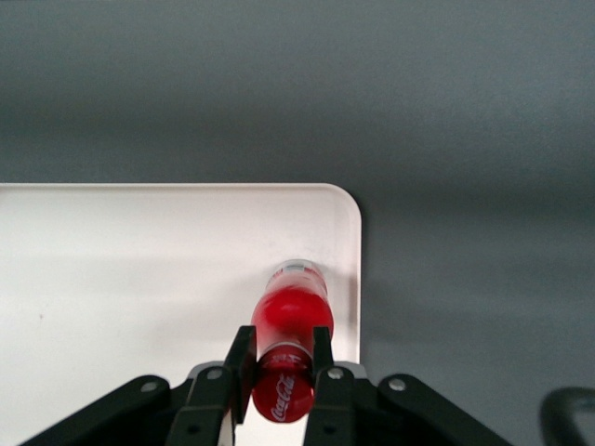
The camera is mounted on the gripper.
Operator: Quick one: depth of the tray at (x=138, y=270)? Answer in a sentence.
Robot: From the lens, the tray at (x=138, y=270) is about 0.34 m away.
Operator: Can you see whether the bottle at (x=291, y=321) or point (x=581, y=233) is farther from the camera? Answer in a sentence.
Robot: Depth comparison of the bottle at (x=291, y=321) and point (x=581, y=233): the farther is point (x=581, y=233).
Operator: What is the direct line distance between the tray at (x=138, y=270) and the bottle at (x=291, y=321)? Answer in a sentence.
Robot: distance from the tray at (x=138, y=270) to the bottle at (x=291, y=321) is roughly 0.21 m
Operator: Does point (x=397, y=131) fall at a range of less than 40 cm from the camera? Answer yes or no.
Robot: yes
